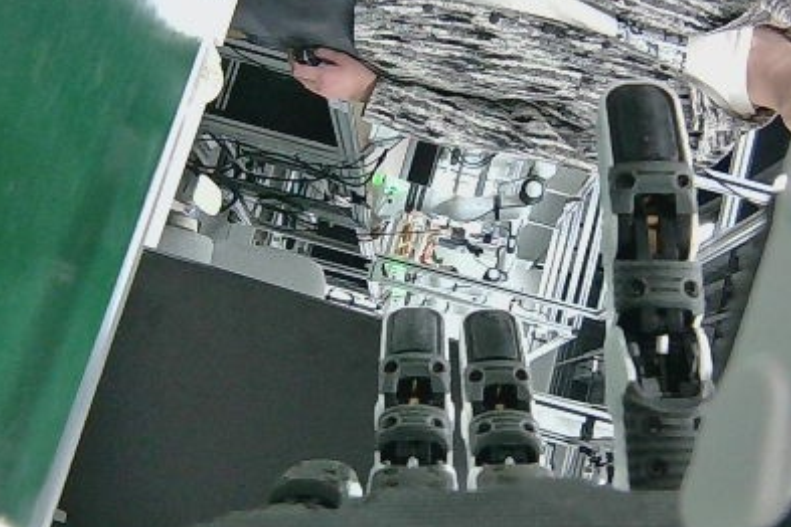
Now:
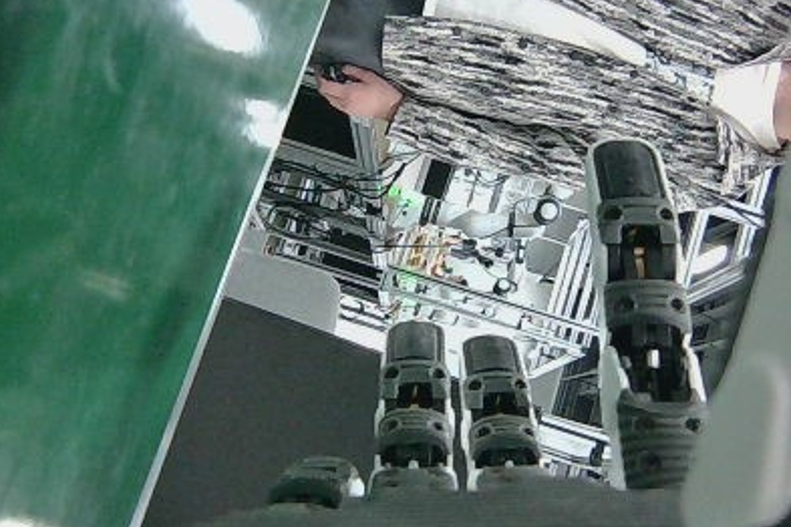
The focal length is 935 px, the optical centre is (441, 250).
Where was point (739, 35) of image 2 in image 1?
[710, 1]
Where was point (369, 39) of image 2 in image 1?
[340, 20]
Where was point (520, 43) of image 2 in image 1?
[491, 17]
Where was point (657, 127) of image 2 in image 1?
hidden
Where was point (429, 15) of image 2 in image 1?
out of view
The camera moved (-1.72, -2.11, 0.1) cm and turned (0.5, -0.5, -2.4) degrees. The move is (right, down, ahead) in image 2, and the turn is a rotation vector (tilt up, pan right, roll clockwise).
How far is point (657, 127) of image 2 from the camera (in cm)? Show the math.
Match in image 1: hidden, so can't triangulate
Depth by eye ≈ 153.1 cm
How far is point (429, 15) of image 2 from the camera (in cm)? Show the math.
Match in image 1: out of view, so can't triangulate
Depth by eye ≈ 151.7 cm
